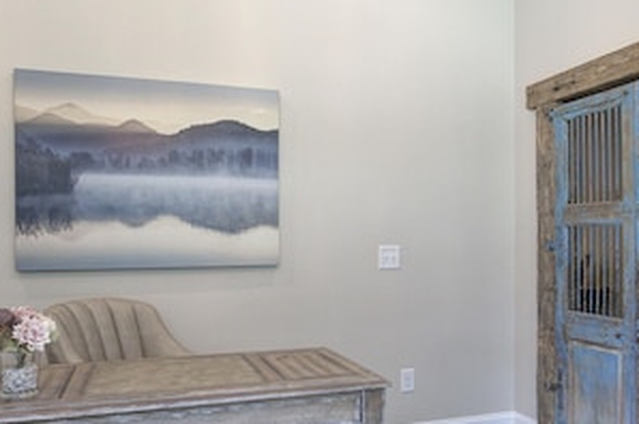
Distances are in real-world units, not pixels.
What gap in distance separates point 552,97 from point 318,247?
5.35 feet

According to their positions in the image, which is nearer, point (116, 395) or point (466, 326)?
point (116, 395)

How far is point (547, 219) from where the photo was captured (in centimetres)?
346

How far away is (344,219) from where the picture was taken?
134 inches

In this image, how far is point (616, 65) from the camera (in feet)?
9.74

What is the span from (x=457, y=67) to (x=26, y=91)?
242 cm

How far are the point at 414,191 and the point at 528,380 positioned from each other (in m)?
1.39

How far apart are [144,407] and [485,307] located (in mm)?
2553

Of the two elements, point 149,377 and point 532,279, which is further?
point 532,279

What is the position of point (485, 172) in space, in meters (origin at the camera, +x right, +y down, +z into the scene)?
(1.07, -0.25, 3.73)

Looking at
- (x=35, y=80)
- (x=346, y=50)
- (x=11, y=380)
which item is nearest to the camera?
(x=11, y=380)

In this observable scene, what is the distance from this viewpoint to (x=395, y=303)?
3488mm

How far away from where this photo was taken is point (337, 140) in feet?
11.2

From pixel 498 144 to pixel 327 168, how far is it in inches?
46.5

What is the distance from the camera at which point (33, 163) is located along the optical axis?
9.47 feet

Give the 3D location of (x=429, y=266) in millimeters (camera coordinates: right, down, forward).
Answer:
(687, 341, 3572)

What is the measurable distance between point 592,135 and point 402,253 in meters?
1.25

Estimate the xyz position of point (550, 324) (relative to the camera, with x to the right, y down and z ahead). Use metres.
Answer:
(1.38, 0.67, 3.42)

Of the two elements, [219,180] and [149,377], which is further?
[219,180]

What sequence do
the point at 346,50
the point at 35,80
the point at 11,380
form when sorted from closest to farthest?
the point at 11,380
the point at 35,80
the point at 346,50

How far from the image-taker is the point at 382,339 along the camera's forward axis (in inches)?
136

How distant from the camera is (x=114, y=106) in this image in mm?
3014

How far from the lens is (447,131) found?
12.0ft
